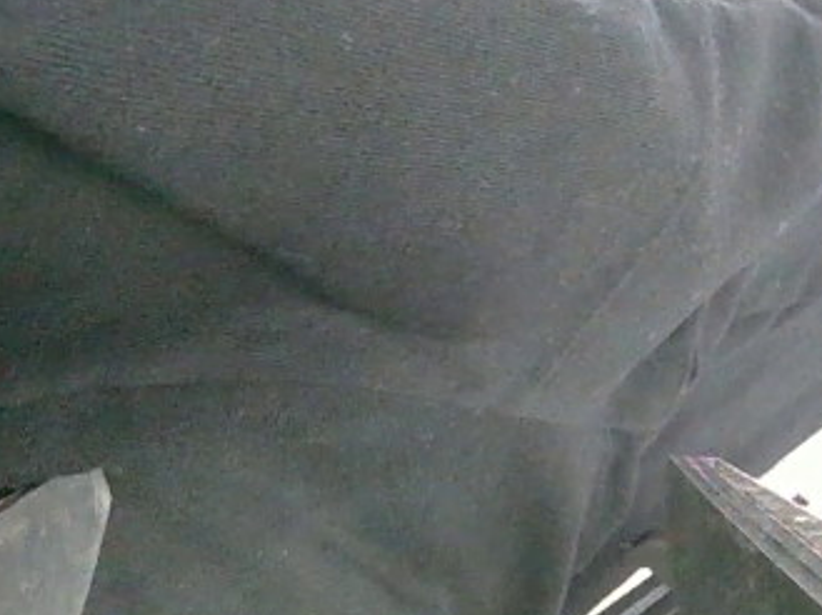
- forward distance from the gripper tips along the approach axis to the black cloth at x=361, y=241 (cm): 2.2
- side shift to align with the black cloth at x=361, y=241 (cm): left 0.3
